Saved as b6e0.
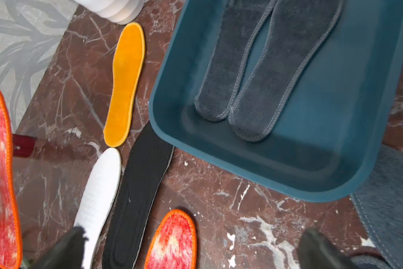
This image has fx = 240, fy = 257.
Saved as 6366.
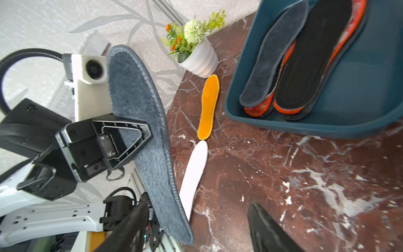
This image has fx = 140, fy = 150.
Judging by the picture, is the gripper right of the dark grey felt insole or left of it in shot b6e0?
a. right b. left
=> b
